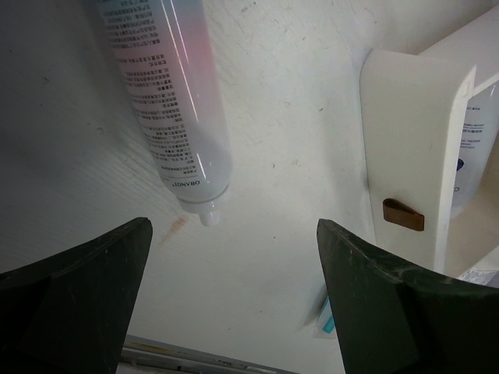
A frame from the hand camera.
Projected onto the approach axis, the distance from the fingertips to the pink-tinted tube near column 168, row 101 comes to 1.5 in.
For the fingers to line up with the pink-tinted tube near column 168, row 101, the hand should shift 1.2 in left.
